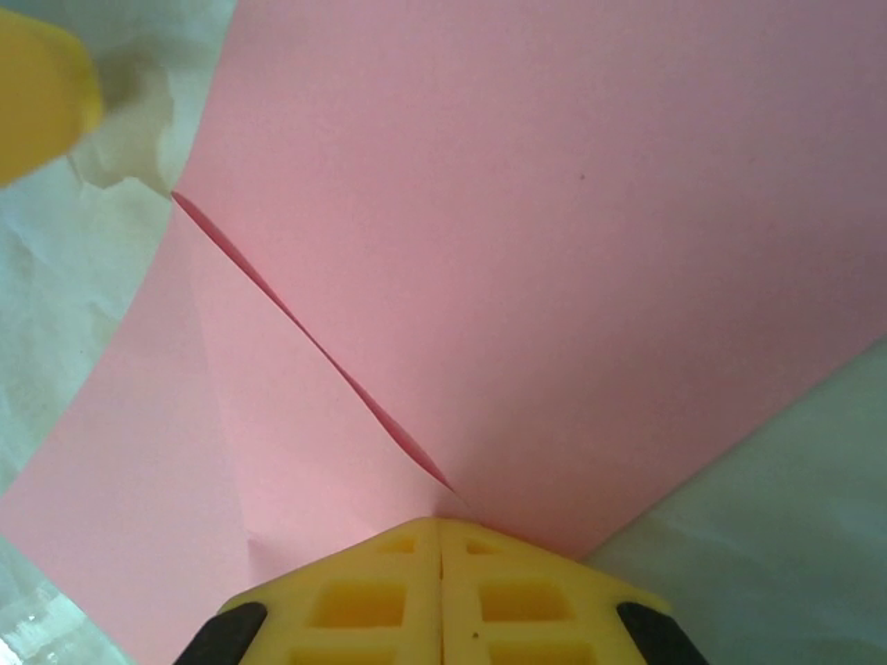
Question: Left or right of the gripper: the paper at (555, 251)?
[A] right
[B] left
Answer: [A]

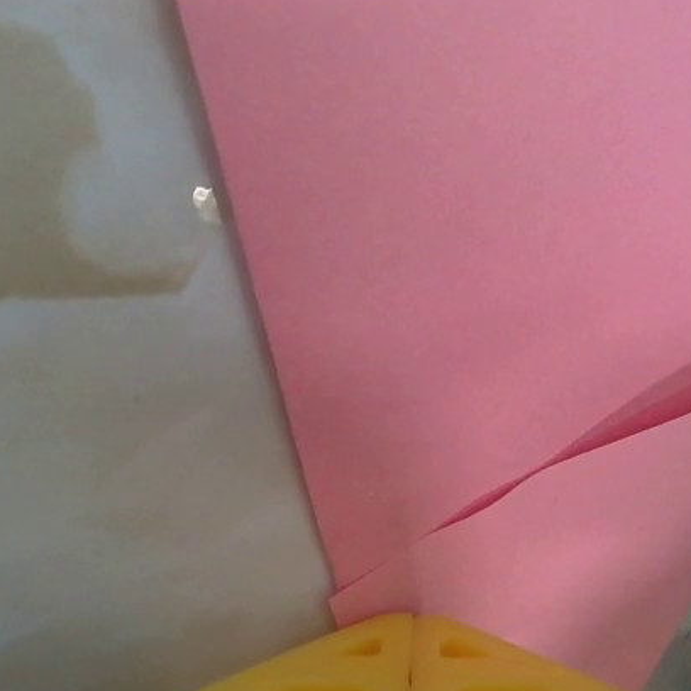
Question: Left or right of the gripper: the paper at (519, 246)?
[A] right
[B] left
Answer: [A]

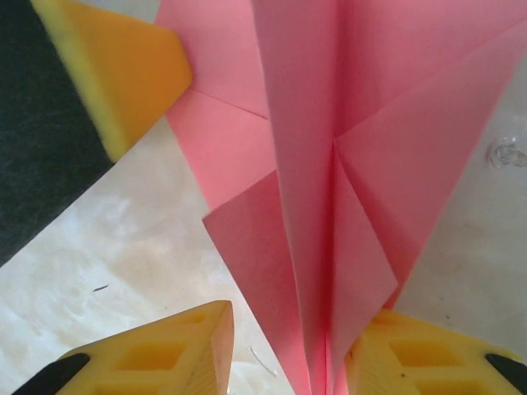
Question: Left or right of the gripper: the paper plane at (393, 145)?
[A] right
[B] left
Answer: [A]

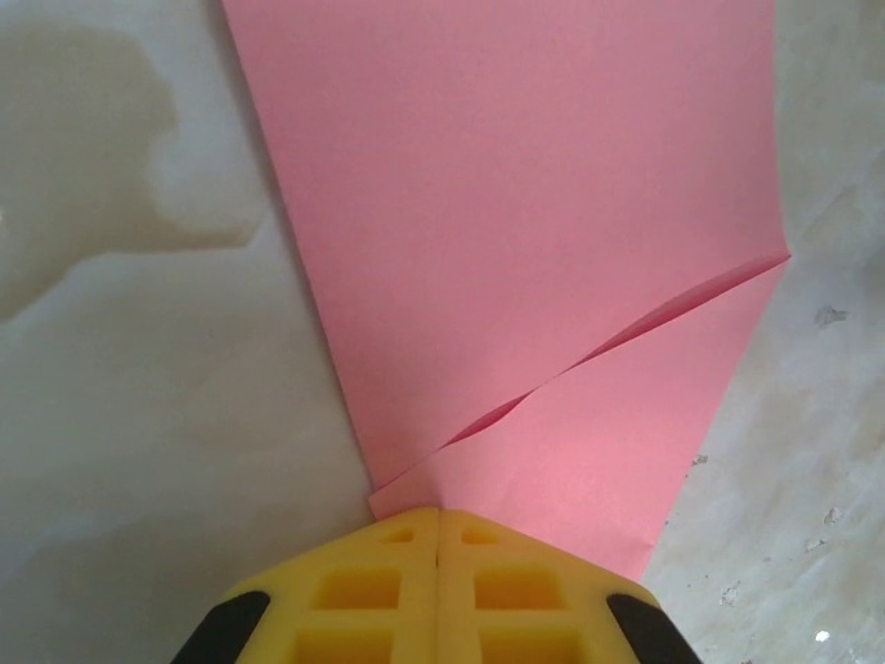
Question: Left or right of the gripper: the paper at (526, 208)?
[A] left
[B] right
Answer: [B]

